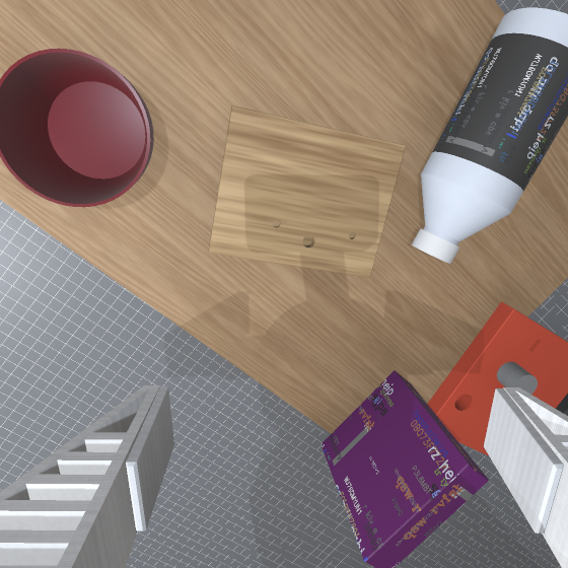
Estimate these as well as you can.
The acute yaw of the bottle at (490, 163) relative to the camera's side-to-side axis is 65°.
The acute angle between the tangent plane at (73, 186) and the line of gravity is 10°.
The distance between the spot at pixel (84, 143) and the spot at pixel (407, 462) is 30.3cm.
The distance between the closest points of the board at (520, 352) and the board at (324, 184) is 12.0cm.
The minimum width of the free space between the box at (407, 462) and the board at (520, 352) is 2.7cm.
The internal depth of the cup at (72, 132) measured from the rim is 5.7cm.
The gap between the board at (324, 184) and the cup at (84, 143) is 4.6cm.
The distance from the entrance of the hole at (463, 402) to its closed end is 1.4cm.
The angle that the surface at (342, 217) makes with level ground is 0°.
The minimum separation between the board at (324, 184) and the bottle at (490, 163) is 1.5cm.
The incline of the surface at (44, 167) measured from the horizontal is 81°.
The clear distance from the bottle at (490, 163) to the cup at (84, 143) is 17.5cm.
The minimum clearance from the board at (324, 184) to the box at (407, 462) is 9.2cm.
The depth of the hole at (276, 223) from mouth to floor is 0.3cm.
